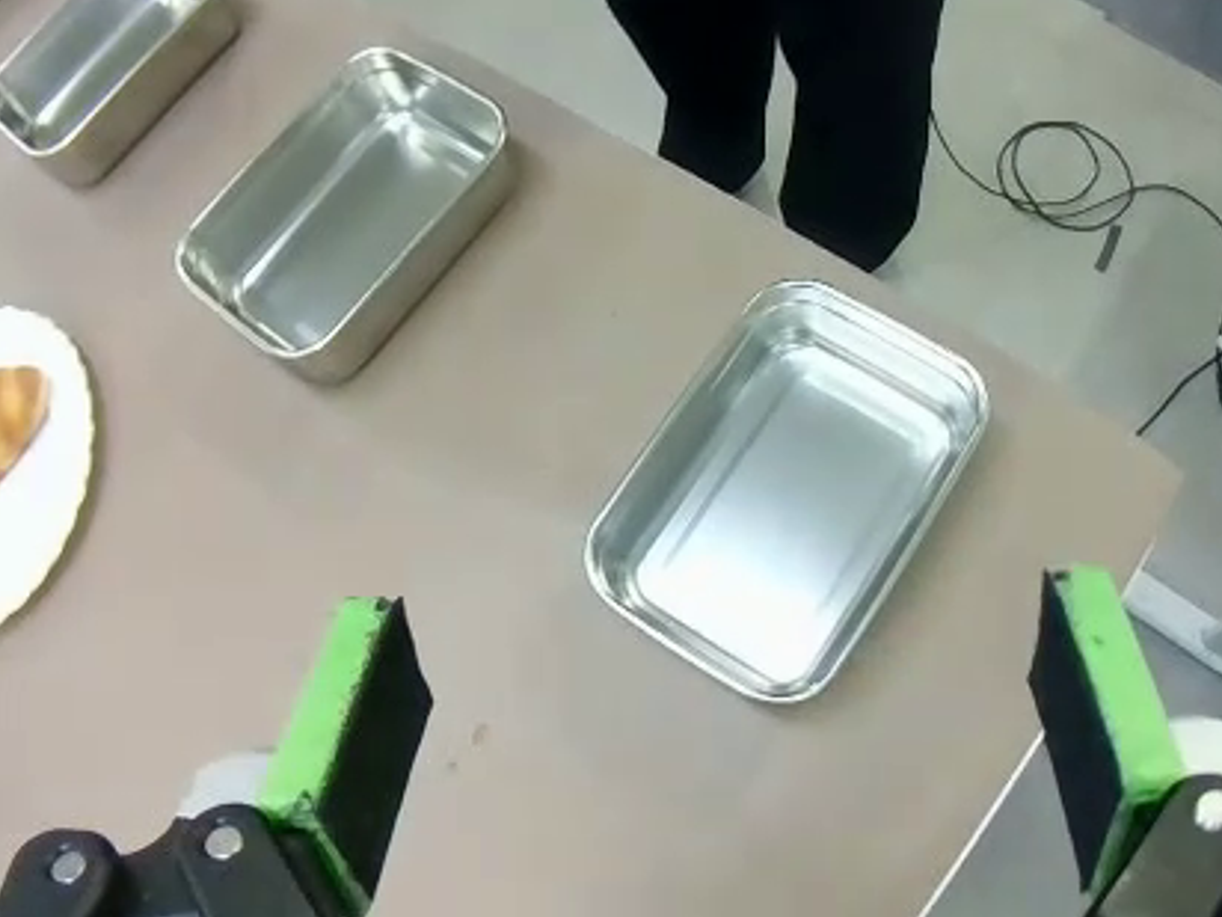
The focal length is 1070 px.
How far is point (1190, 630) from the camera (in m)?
1.32
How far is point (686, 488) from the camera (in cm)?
53.3
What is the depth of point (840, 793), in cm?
47.4
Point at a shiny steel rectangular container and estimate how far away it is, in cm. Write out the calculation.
Position in the image: (763, 523)
Edge pixels: (680, 650), (897, 324)
Size in the image = √((897 - 680)² + (650 - 324)²) = 392 px
Actual size ≈ 18.8 cm
Depth = focal length × actual size / size in the image = 1070 × 18.8 / 392 = 51.3 cm
